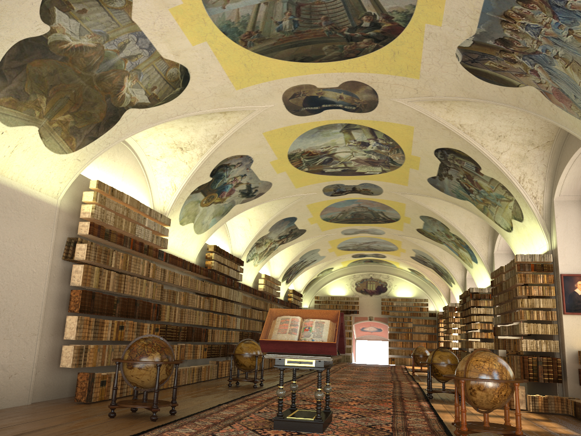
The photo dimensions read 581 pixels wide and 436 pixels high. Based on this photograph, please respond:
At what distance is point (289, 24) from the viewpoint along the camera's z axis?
9.86 m

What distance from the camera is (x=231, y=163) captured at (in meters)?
15.5

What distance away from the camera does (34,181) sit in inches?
394

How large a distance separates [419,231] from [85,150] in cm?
1763

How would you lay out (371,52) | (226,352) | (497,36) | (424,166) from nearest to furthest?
(497,36), (371,52), (424,166), (226,352)

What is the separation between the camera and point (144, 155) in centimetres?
1441

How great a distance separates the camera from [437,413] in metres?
10.8

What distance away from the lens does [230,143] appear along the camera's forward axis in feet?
47.1

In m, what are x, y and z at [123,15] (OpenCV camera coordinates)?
(-2.91, -3.69, 8.75)

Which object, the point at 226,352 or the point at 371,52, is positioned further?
the point at 226,352

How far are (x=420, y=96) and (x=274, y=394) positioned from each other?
27.5 feet

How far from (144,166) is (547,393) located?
502 inches

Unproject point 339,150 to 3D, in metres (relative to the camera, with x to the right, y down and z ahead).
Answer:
(1.59, -2.50, 16.29)

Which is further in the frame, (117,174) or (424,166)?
(424,166)

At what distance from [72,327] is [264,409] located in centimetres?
439

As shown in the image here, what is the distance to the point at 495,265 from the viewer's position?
2043 cm

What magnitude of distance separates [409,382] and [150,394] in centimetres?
1051

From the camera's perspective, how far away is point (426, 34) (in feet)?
31.2

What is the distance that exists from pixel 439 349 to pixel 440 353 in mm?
211

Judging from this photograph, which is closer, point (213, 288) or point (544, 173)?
point (544, 173)

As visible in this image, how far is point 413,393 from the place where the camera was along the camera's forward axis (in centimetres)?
1508

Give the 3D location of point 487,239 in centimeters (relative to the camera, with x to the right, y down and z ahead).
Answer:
(805, 46, 2055)

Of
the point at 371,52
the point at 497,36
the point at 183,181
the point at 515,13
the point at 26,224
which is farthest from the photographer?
the point at 183,181
